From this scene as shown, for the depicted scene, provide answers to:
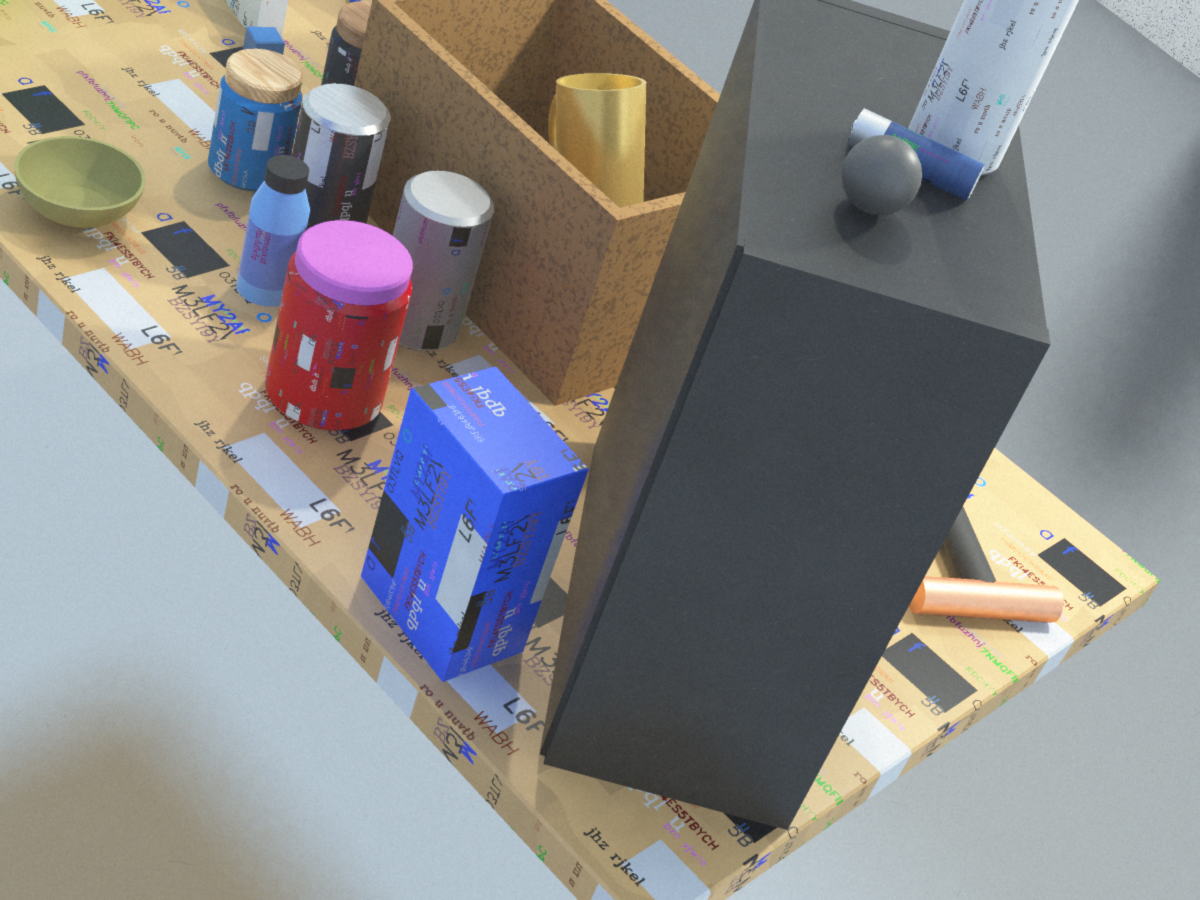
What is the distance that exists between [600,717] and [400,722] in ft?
2.963

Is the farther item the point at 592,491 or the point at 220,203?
the point at 220,203

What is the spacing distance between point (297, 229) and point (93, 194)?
0.613 feet

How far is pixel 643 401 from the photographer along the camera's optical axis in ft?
3.625

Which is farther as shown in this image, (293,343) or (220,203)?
(220,203)

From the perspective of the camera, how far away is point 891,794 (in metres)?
2.071

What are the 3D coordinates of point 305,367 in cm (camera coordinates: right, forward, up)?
(-19.8, 125.3, 5.6)

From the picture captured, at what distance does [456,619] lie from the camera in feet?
3.663

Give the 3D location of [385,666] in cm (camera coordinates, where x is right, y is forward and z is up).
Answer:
(-13.3, 115.7, -13.4)

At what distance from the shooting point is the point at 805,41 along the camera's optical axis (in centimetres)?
106.9

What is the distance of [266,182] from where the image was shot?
1.322 metres

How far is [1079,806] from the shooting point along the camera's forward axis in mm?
2137

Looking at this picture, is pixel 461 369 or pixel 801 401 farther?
pixel 461 369

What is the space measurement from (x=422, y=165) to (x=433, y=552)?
0.418 metres

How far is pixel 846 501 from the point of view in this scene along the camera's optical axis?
0.968 m

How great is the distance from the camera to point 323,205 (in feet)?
4.598

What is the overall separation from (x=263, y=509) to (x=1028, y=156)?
2.396 m
